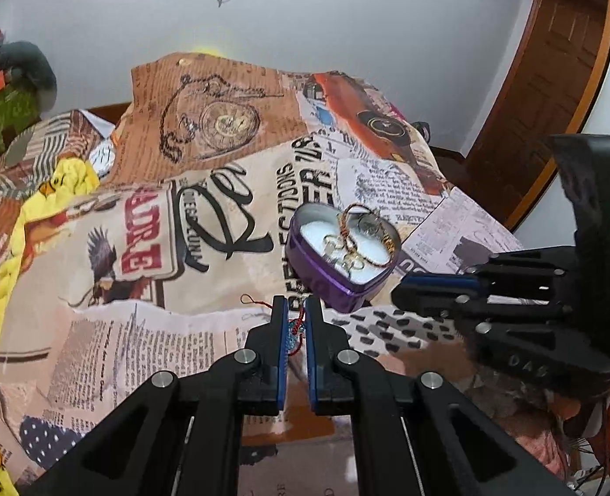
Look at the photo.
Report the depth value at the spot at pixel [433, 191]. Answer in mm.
Its depth is about 379 millimetres.
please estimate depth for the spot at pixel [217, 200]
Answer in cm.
27.8 centimetres or so.
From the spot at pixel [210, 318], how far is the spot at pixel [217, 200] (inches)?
Approximately 5.6 inches.
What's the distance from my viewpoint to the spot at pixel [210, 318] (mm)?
Looks like 183 millimetres.
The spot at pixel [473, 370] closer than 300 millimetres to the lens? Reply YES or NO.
YES
